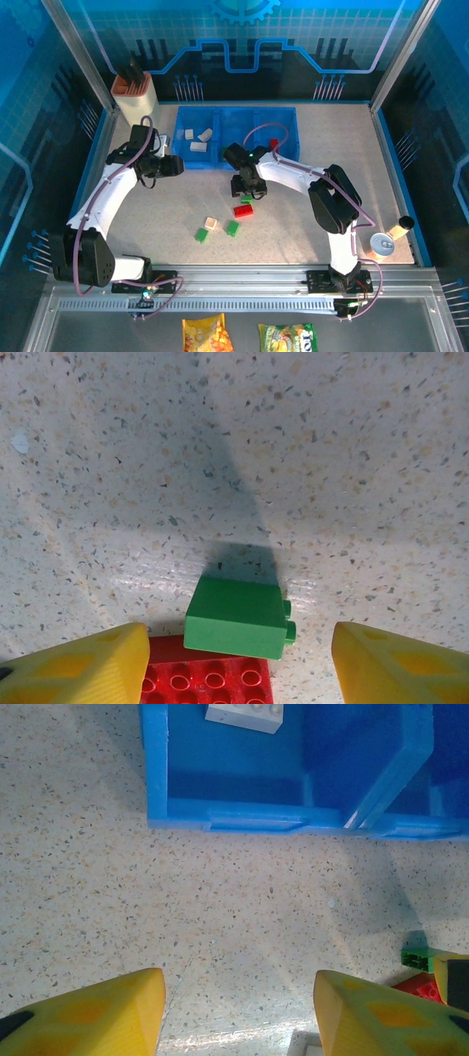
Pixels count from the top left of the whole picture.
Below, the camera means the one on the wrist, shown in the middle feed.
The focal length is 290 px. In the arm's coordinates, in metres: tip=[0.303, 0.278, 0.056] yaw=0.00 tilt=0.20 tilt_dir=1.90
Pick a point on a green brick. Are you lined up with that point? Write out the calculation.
Green brick: pixel (238, 616)
Where the gripper would land: (242, 608)
Gap right in the image: about -0.001 m
Gap up in the image: about -0.003 m
Image right, in the arm's axes = (cos(yaw), sin(yaw)) = (cos(0.00), sin(0.00)) = (1.000, 0.000)
Image up, in the arm's axes = (-sin(yaw), cos(yaw)) = (0.000, 1.000)
Move = gap right * image right + gap up * image up = -0.001 * (1.000, 0.000) + (-0.003) * (0.000, 1.000) = (-0.001, -0.003) m
New position = tip + move = (0.303, 0.278) + (-0.001, -0.003) = (0.302, 0.275) m
Length of the move = sqrt((-0.001)^2 + (-0.003)^2) = 0.003 m
Lined up (within 0.02 m)? 0.003 < 0.02, so yes
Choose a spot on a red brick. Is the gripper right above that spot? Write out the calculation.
Red brick: pixel (210, 678)
Where the gripper would land: (242, 608)
Gap right in the image: about -0.015 m
Gap up in the image: about -0.040 m
Image right, in the arm's axes = (cos(yaw), sin(yaw)) = (cos(0.00), sin(0.00)) = (1.000, 0.000)
Image up, in the arm's axes = (-sin(yaw), cos(yaw)) = (0.000, 1.000)
Move = gap right * image right + gap up * image up = -0.015 * (1.000, 0.000) + (-0.040) * (0.000, 1.000) = (-0.015, -0.040) m
New position = tip + move = (0.303, 0.278) + (-0.015, -0.040) = (0.288, 0.238) m
Length of the move = sqrt((-0.015)^2 + (-0.040)^2) = 0.043 m
Lined up (within 0.02 m)? 0.043 >= 0.02, so no
